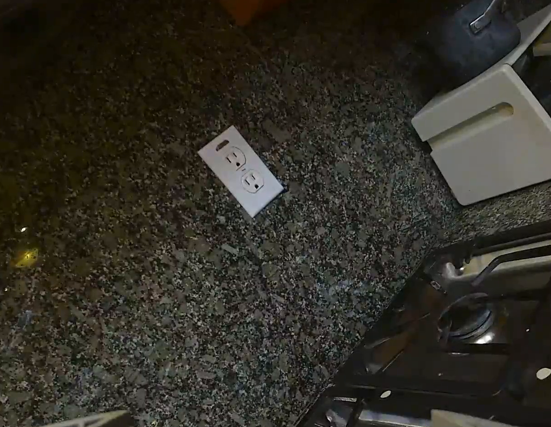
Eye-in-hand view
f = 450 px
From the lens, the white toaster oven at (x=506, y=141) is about 26.1 in away.
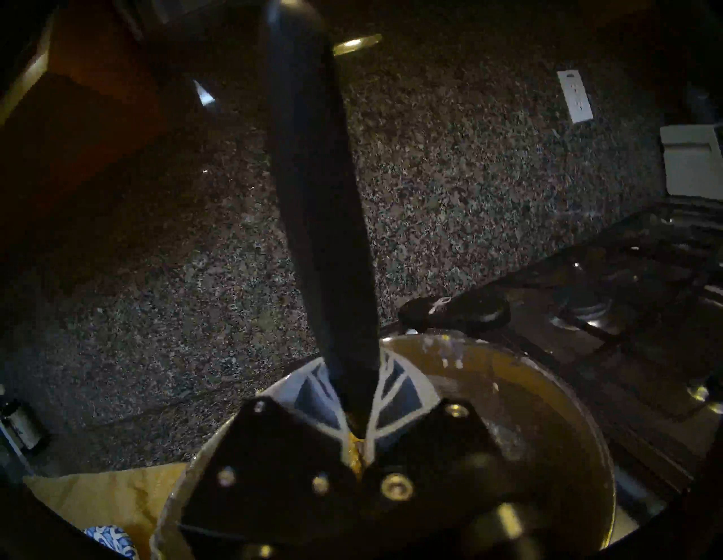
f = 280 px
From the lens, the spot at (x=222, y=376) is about 20.0 in away.
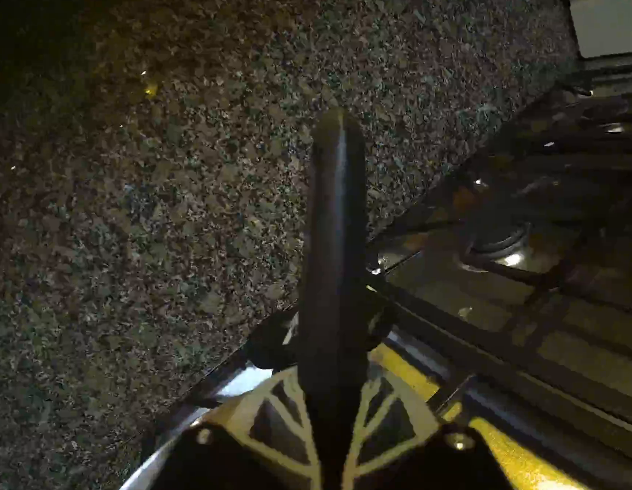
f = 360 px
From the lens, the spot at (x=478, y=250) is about 13.8 in away.
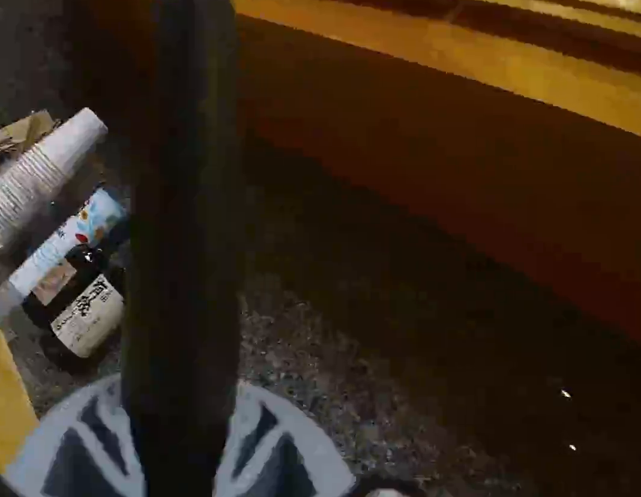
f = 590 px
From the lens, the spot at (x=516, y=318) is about 24.7 in away.
